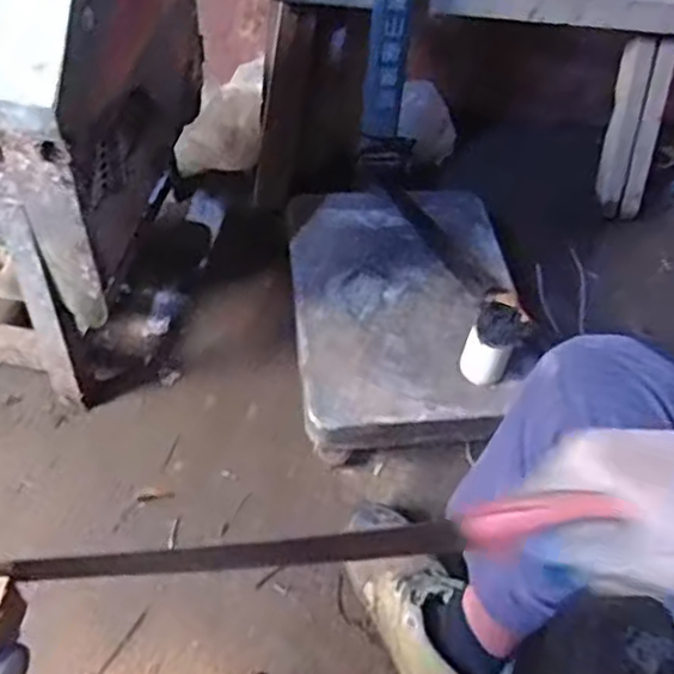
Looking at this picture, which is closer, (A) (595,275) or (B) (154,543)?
(B) (154,543)

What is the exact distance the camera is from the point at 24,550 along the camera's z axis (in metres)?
0.949

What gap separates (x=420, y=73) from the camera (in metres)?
1.274

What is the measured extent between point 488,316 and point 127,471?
50.3 centimetres

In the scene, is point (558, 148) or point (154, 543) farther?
point (558, 148)

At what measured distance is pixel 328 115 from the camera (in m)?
1.205

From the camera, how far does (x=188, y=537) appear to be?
96.9 centimetres

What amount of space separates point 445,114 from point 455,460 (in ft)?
2.124

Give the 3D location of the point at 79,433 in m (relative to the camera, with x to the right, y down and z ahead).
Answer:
(-0.344, 0.124, 1.045)

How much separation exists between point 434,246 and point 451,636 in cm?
51.5

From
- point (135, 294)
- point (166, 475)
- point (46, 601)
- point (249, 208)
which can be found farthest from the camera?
point (249, 208)

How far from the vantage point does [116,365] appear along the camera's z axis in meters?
1.105

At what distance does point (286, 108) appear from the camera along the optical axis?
1.198 m

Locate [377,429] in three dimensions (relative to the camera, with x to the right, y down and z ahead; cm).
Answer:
(4.8, 10.7, 93.9)

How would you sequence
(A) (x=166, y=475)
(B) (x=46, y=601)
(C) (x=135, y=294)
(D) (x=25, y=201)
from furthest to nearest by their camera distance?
(C) (x=135, y=294) → (A) (x=166, y=475) → (B) (x=46, y=601) → (D) (x=25, y=201)

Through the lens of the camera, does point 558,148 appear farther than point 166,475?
Yes

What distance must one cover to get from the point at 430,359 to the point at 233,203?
0.495 meters

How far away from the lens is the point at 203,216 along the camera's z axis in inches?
50.62

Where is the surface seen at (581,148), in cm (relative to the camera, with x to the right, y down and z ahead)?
(47.4, -36.7, 144.6)

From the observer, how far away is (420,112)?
1.335m

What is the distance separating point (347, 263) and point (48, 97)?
0.516 metres

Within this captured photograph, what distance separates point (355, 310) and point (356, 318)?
14 millimetres

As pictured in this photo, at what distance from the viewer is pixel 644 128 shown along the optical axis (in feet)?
3.932
